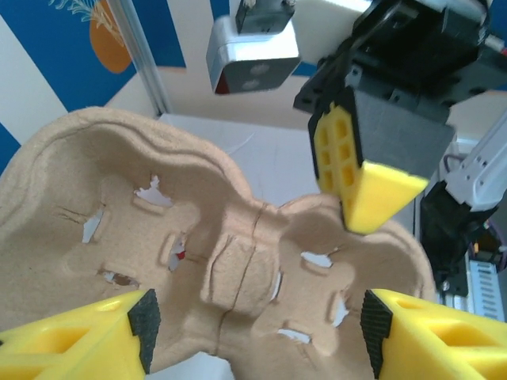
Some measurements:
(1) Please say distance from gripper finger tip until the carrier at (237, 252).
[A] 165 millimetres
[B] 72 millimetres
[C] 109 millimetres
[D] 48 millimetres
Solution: [D] 48 millimetres
